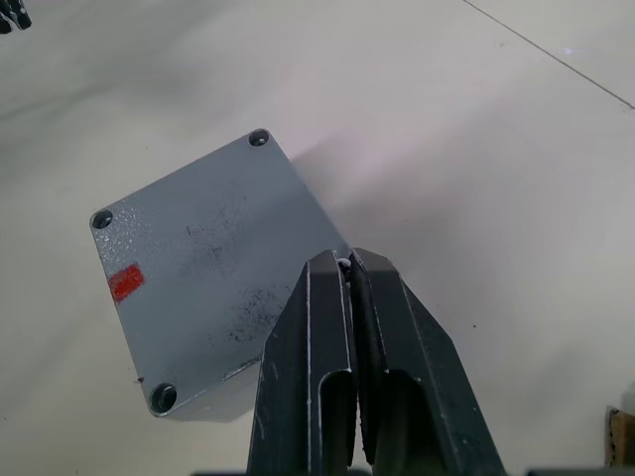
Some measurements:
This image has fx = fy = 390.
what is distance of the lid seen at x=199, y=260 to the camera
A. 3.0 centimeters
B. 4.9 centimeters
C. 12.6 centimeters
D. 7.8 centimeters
C
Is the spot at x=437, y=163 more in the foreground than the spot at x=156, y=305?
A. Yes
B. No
B
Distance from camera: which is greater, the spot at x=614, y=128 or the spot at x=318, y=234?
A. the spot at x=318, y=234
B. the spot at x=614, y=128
B
